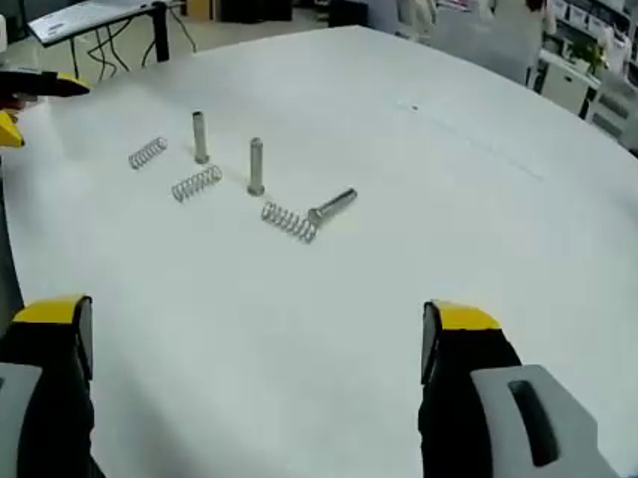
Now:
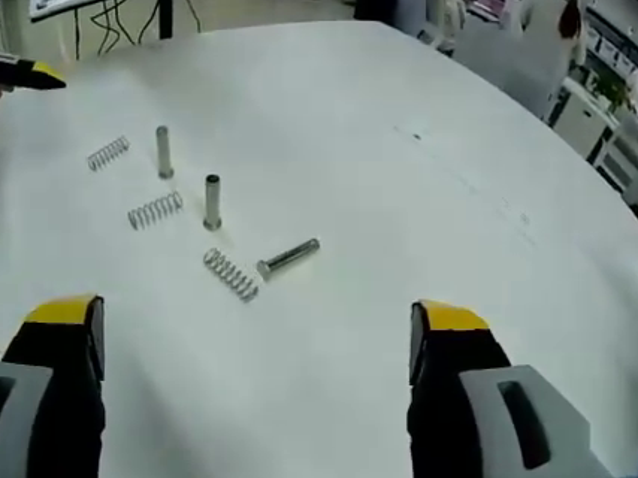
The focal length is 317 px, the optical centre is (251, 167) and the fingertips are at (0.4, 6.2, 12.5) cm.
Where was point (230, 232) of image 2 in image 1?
[275, 193]
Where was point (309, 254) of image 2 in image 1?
[350, 202]
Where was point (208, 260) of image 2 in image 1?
[265, 213]
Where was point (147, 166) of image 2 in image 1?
[183, 158]
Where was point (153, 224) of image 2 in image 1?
[197, 195]
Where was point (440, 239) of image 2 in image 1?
[460, 182]
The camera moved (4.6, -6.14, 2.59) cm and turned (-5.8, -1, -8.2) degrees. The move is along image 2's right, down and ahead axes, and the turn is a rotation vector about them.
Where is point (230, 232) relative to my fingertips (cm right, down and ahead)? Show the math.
Same point in image 1: (275, 193)
Lens distortion: small
Corrected for the turn = (275, 193) rotated by (5.8, 1, 8.2) degrees = (279, 165)
Disparity in y = 165 - 232 = -67 px
Pixels from centre = 165 - 167 = -2 px
Depth = (focal length * move down - pixels from centre * move ahead) / disparity = (317 * (-6.14) - (-2) * 2.59) / (-67) = (-1946.38 - (-5.18)) / (-67) = -1941.2 / (-67) = 29.0 cm
Right of the camera = (x - centre x) * depth / focal length = (230 - 251) * 29.0 / 317 = -1.9 cm
Down from the camera = (y - centre y) * depth / focal length = (232 - 167) * 29.0 / 317 = 5.9 cm
From the fingertips = (right, down, depth) - fingertips = (-1.9, 5.9, 29.0) - (0.4, 6.2, 12.5) = (-2.3, -0.3, 16.5) cm
Between the fingers? no
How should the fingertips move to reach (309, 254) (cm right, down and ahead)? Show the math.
Same point in image 1: (350, 202)
Lens distortion: small
Corrected for the turn = (350, 202) rotated by (5.8, 1, 8.2) degrees = (352, 184)
Disparity in y = 184 - 254 = -70 px
Pixels from centre = 184 - 167 = 17 px
Depth = (focal length * move down - pixels from centre * move ahead) / disparity = (317 * (-6.14) - 17 * 2.59) / (-70) = (-1946.38 - 44.03) / (-70) = -1990.41 / (-70) = 28.4 cm
Right of the camera ~ 5.5 cm
Down from the camera ~ 8.1 cm
From the fingertips = (right, down, depth) - fingertips = (5.5, 8.1, 28.4) - (0.4, 6.2, 12.5) = (5.1, 1.9, 15.9) cm
Between the fingers? no
